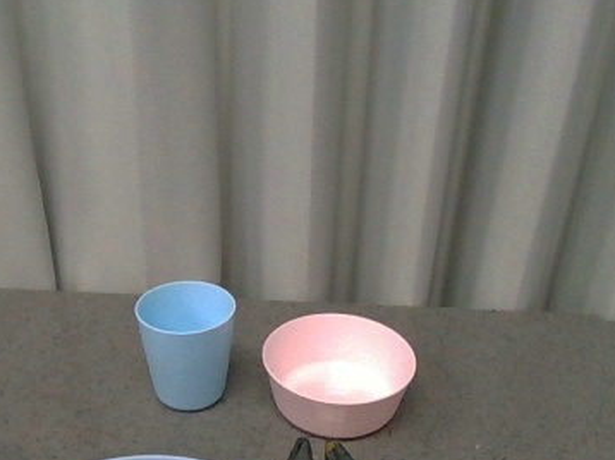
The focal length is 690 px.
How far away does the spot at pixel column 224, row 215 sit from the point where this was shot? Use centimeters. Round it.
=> 69
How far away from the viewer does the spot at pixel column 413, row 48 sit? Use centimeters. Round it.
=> 63
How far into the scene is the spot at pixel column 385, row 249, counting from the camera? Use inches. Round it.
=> 28
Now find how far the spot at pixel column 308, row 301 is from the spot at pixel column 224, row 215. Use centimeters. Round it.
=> 13
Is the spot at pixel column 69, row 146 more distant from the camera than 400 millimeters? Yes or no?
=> yes
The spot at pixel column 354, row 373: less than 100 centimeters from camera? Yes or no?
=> yes
